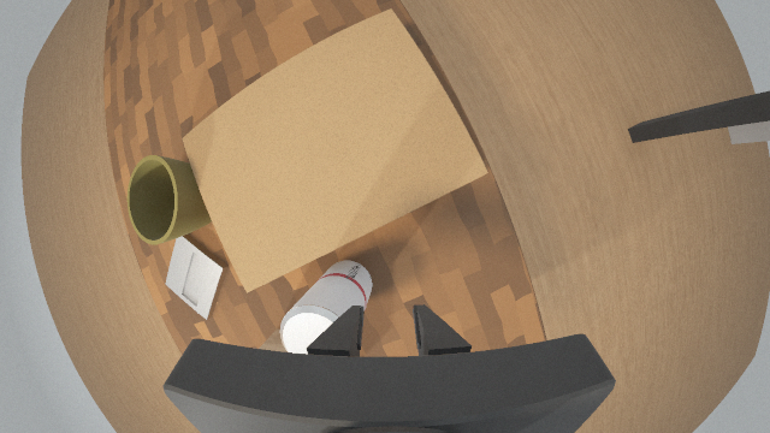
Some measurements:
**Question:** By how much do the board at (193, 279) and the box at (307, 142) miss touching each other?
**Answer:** 49 millimeters

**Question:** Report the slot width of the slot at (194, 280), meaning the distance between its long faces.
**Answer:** 31 millimeters

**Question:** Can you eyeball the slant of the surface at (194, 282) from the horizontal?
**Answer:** 1°

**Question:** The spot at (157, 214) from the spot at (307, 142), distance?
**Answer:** 227 millimeters

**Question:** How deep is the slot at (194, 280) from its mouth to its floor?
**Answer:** 4 millimeters

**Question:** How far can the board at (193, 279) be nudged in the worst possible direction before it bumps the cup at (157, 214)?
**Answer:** 11 millimeters

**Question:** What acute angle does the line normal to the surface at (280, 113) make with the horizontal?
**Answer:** 90°

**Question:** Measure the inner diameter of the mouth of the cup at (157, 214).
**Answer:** 87 millimeters

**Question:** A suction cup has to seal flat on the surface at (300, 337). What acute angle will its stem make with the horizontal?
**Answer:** 90°

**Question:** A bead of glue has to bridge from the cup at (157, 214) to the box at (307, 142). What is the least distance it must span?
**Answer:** 6 millimeters

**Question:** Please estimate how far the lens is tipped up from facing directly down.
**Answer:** 6°

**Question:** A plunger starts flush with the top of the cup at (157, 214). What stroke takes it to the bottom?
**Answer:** 79 millimeters

